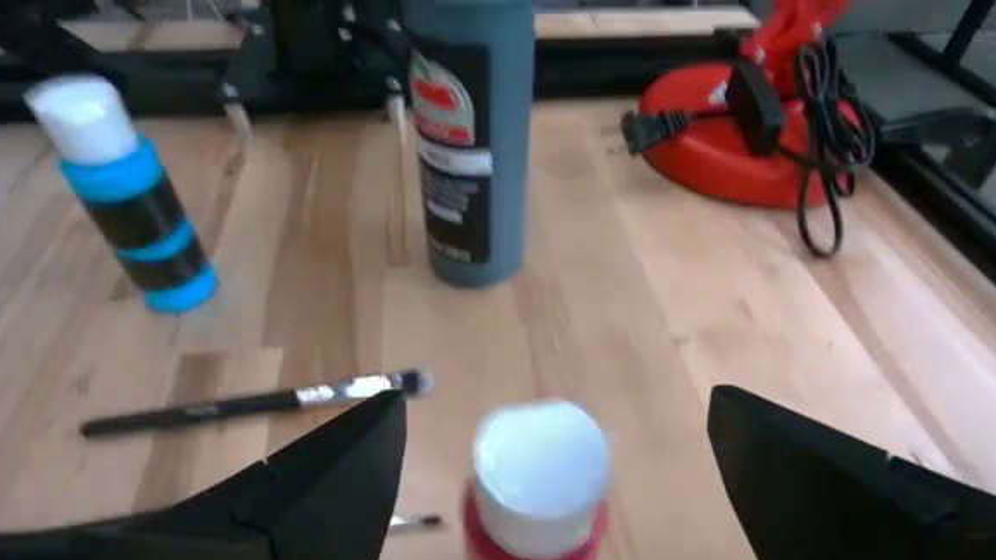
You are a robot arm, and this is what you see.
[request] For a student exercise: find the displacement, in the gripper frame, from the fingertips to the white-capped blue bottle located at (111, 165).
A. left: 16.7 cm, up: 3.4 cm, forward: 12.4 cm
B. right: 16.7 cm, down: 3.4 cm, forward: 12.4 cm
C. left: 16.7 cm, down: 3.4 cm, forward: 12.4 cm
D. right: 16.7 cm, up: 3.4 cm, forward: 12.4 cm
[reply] A. left: 16.7 cm, up: 3.4 cm, forward: 12.4 cm
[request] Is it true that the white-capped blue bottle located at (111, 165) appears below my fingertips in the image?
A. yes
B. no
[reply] B. no
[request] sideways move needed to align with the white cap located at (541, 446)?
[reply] Left: 0.6 cm
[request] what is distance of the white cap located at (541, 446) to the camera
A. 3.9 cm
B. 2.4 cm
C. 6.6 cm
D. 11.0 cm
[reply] D. 11.0 cm
